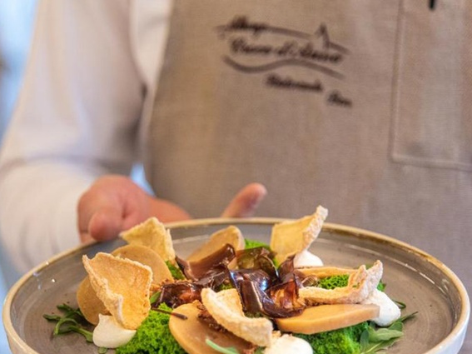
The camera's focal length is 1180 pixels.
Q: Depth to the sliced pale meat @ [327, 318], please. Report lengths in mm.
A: About 719 mm.
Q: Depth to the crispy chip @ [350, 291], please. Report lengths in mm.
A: About 738 mm.
